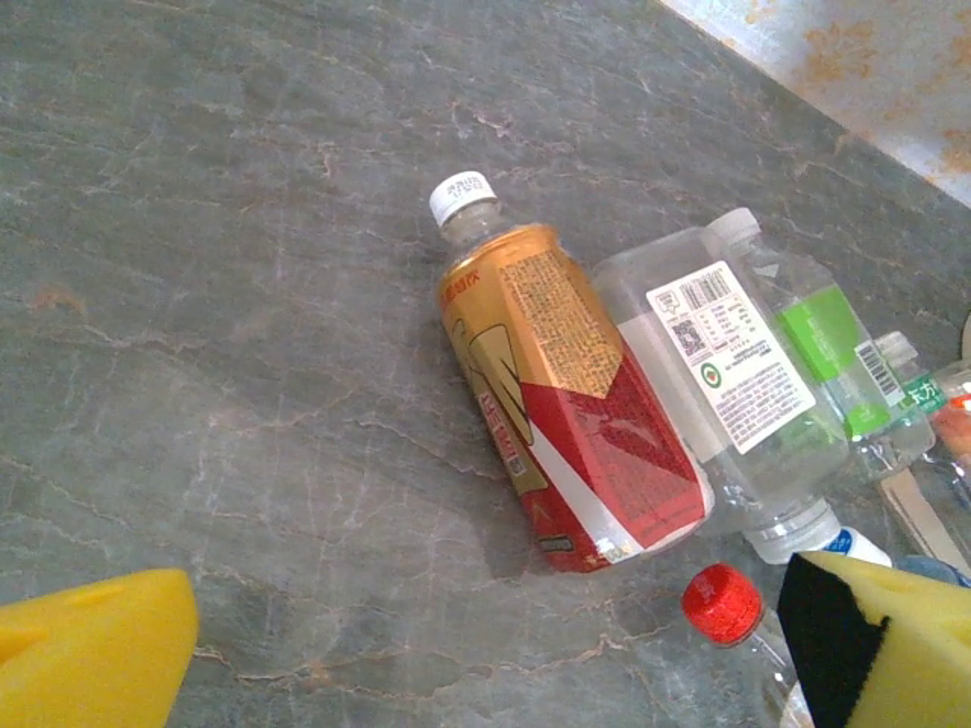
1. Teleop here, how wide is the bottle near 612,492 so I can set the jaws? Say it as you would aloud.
Seven centimetres.
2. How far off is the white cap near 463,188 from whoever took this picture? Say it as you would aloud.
Twenty-seven centimetres.
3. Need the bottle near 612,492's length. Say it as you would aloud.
Eighteen centimetres.
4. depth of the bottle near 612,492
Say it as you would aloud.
Twenty-two centimetres.
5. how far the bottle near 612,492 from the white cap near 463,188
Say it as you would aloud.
Fifteen centimetres.
